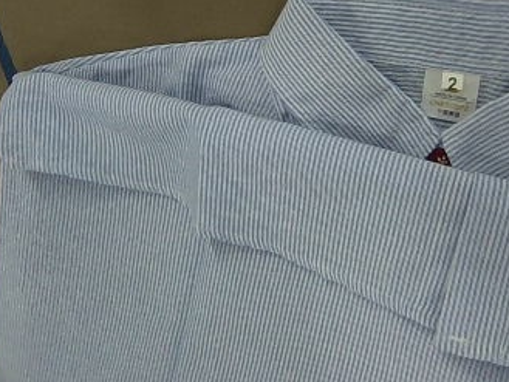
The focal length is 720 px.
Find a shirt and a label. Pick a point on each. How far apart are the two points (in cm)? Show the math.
Shirt: at (251, 296), depth ~ 38.5 cm
Label: at (447, 90), depth ~ 33.8 cm
Offset in the image plane ~ 14.3 cm
Depth offset = 38.5 - 33.8 = 4.7 cm
Distance = sqrt(offset in the image plane**2 + depth offset**2) = sqrt(14.3**2 + 4.7**2) = 15.1 cm
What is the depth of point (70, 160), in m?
0.410
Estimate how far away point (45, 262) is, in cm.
43.5
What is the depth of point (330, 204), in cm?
35.8
